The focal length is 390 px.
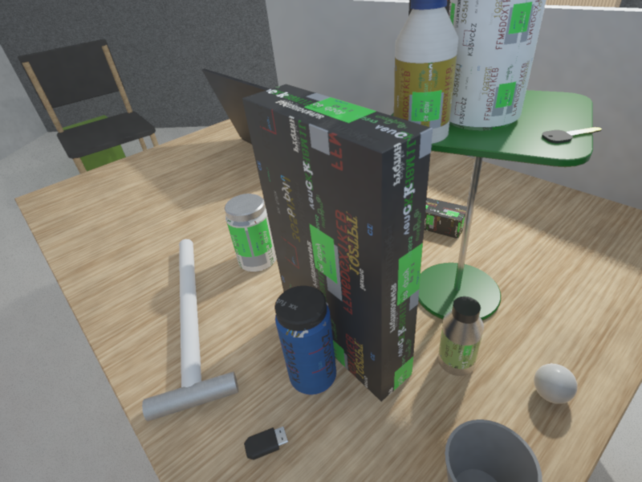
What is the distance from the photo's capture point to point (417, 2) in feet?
1.077

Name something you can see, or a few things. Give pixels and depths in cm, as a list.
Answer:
- plug (265, 443): 43.6 cm
- ball (555, 383): 43.0 cm
- bottle (461, 336): 44.8 cm

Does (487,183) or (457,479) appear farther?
(487,183)

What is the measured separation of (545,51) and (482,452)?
685 millimetres

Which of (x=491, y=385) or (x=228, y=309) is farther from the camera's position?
(x=228, y=309)

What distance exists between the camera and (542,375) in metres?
0.442

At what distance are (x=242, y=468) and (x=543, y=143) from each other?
450 millimetres

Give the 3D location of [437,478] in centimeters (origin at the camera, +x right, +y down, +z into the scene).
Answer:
(11.9, 24.2, 40.3)

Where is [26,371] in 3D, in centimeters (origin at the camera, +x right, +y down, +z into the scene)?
(-110.6, 48.9, 147.9)

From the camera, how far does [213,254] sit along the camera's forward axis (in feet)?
2.395

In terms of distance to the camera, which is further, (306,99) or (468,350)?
(468,350)

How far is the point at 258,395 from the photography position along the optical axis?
495 mm

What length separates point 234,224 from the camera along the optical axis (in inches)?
24.31

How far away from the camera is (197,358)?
523 millimetres

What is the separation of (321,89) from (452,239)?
2.398 ft

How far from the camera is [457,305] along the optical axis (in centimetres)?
44.6

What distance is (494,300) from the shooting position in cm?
57.1

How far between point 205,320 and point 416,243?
37.8cm
